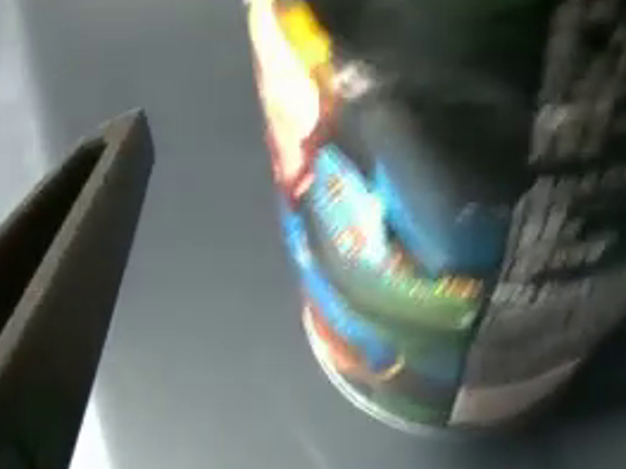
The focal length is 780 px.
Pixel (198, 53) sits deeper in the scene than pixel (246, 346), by 3.6 cm.
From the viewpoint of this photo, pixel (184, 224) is 22.2 cm away.
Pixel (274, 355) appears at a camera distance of 20.6 cm.
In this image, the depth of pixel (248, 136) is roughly 23.2 cm.
